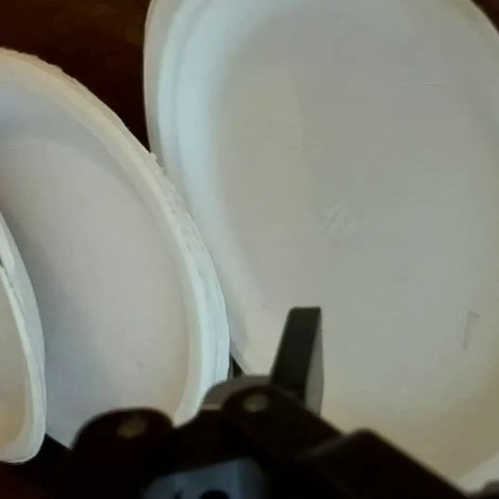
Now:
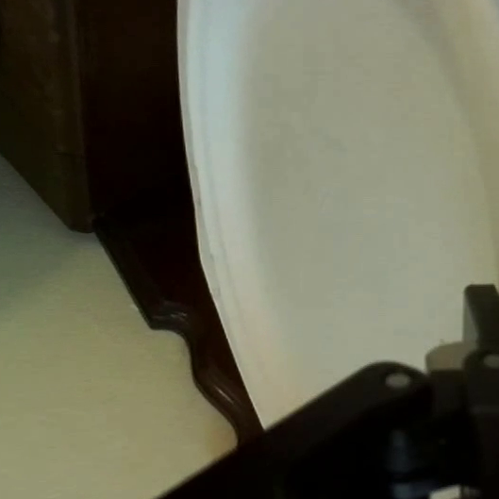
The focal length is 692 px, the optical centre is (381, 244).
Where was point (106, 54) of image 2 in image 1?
out of view
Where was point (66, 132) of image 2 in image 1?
out of view
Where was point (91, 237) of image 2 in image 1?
out of view
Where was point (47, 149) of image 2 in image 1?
out of view
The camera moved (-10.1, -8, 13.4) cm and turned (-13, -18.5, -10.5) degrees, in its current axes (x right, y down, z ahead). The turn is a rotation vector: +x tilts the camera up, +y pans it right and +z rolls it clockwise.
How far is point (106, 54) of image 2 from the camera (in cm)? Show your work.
Match in image 1: out of view, so can't triangulate
Depth by eye ≈ 37.3 cm
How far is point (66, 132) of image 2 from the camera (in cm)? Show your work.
Match in image 1: out of view, so can't triangulate
Depth by eye ≈ 39.5 cm
